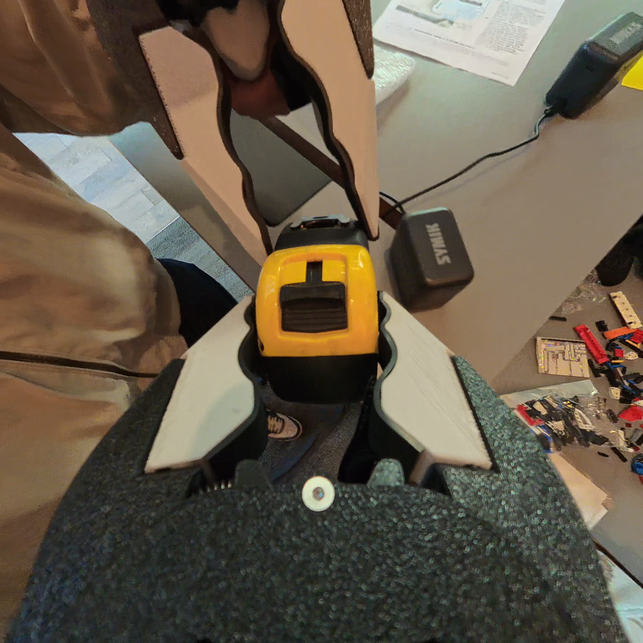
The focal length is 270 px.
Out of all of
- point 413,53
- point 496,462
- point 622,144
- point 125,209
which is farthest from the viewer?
point 125,209

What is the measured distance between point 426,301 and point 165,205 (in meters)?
1.803

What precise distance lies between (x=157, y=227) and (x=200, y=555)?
1.848 metres

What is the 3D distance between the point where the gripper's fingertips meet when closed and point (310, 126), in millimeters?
308

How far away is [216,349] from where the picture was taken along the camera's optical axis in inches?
3.67

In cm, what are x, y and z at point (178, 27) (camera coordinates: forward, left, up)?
(11.1, 5.9, 12.1)

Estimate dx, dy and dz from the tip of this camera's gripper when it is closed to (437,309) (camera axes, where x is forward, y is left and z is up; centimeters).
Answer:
(12.0, -11.8, -0.3)

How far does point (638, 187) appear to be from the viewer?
29.5 centimetres

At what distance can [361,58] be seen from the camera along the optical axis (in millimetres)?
109

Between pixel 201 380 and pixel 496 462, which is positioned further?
pixel 201 380

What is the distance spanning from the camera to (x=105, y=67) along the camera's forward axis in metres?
0.193

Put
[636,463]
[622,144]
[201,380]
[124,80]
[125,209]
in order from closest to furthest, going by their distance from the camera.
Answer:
[201,380] < [124,80] < [622,144] < [636,463] < [125,209]

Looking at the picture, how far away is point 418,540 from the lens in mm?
45

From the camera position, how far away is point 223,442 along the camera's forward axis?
0.212 feet

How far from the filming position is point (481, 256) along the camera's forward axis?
0.285m

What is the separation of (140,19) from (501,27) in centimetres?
51.8

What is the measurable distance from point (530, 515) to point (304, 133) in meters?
0.412

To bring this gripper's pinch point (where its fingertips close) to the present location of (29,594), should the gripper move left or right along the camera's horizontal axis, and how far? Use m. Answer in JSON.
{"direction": "left", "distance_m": 0.046}

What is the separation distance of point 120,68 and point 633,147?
49.2cm

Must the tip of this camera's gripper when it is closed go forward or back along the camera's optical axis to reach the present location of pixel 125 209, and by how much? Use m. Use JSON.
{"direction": "forward", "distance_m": 1.435}

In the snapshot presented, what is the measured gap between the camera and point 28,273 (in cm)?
22.4

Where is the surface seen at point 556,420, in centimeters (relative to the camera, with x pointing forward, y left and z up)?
(52.8, -45.9, -19.3)

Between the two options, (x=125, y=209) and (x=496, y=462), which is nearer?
(x=496, y=462)

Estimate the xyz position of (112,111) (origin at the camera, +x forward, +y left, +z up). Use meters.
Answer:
(0.223, 0.173, 0.174)

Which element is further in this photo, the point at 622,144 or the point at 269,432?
the point at 269,432

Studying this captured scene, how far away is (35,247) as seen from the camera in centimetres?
23.6

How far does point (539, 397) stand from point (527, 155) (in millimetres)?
466
